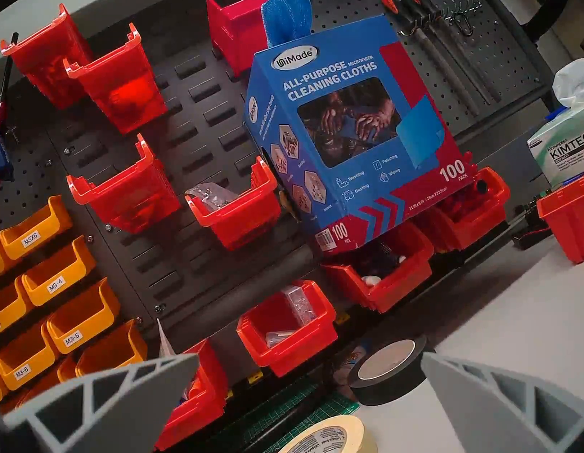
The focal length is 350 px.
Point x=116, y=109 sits 0.49m from the camera.
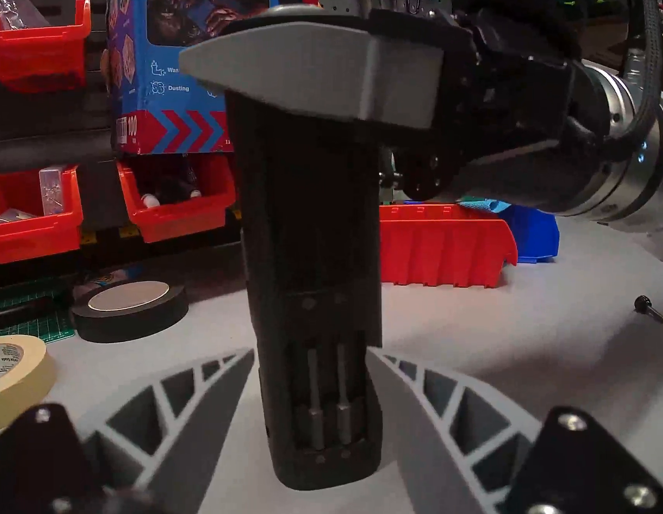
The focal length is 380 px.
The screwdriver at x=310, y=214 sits 0.14m from the camera.
